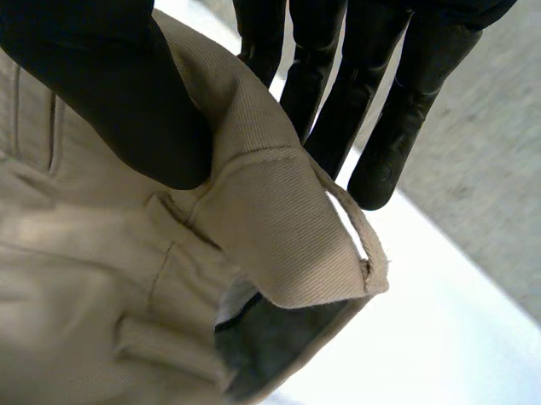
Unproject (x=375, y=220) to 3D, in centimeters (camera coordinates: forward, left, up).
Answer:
(44.9, -13.9, -2.4)

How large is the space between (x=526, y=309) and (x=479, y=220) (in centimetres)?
16.0

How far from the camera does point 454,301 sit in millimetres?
414

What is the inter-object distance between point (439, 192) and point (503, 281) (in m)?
0.179

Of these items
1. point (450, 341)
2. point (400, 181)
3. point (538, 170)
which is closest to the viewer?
point (450, 341)

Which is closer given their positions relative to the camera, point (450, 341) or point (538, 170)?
point (450, 341)

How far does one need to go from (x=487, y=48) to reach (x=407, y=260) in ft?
1.224

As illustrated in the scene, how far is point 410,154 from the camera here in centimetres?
61.5

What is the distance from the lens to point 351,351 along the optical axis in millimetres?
249

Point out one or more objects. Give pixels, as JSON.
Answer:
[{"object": "waistband", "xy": [287, 220]}]

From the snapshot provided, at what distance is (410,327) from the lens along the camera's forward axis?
0.315 meters

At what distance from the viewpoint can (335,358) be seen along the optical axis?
236 millimetres

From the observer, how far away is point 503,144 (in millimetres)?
532

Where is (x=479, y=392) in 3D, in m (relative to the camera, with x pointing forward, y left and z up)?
(0.304, -0.188, -0.172)

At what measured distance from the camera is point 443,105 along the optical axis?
0.572 metres

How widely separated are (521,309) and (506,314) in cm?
8.6

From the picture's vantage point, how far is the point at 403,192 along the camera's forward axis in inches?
24.87

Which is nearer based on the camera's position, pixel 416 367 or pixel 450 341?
pixel 416 367
